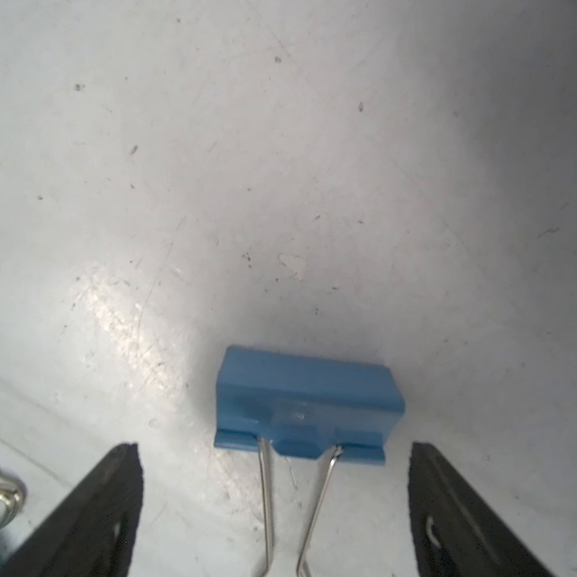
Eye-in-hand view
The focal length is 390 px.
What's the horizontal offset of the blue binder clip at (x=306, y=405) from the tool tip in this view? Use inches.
Right by 0.3 in
